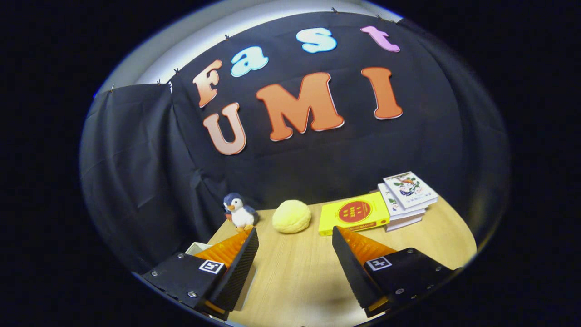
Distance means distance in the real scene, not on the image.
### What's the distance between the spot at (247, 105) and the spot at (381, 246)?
834 millimetres

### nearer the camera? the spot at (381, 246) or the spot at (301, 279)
The spot at (381, 246)

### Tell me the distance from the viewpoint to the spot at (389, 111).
548 millimetres

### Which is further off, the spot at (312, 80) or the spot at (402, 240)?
The spot at (312, 80)

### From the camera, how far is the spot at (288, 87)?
612 millimetres

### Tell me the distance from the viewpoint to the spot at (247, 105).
699 millimetres

